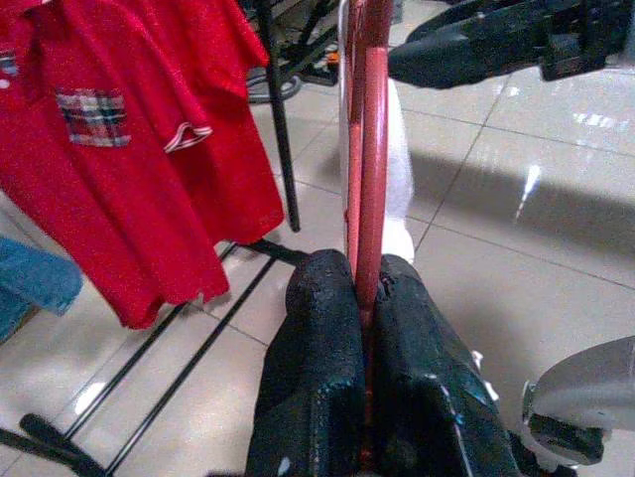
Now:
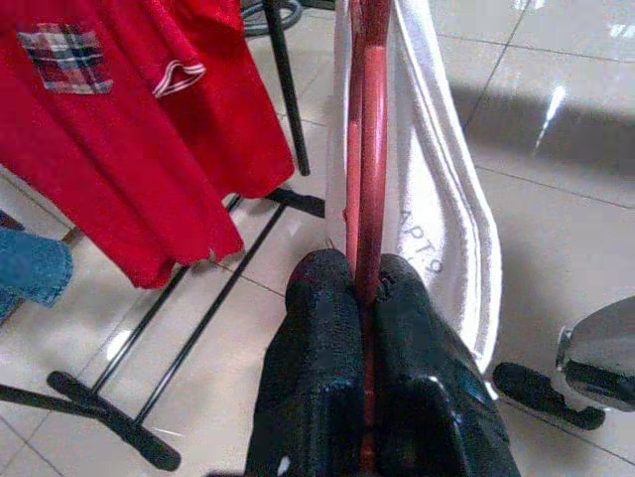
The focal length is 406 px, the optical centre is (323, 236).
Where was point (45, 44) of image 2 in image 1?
[78, 104]
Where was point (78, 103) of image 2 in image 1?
[98, 154]
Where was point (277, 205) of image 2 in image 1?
[267, 258]
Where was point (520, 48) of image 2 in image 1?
[496, 129]
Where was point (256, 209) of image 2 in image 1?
[247, 261]
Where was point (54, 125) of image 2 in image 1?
[72, 171]
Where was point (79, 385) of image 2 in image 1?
[53, 429]
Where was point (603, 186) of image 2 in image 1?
[572, 255]
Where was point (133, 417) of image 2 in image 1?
[105, 465]
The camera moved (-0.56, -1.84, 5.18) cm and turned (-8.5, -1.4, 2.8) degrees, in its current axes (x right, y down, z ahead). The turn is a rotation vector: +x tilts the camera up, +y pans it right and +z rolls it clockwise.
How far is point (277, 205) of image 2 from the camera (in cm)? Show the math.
In image 1: (267, 258)
Lens distortion: small
With the camera's turn undone = (267, 258) rotated by (8.5, 1.4, -2.8) degrees = (277, 200)
Shift in y = 200 - 205 = -5 px, too small to triangulate
Estimated depth: about 107.4 cm
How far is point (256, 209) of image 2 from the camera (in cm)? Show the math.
In image 1: (247, 261)
Lens distortion: small
With the camera's turn undone = (247, 261) rotated by (8.5, 1.4, -2.8) degrees = (257, 204)
Shift in y = 204 - 209 = -5 px, too small to triangulate
Estimated depth: about 107.5 cm
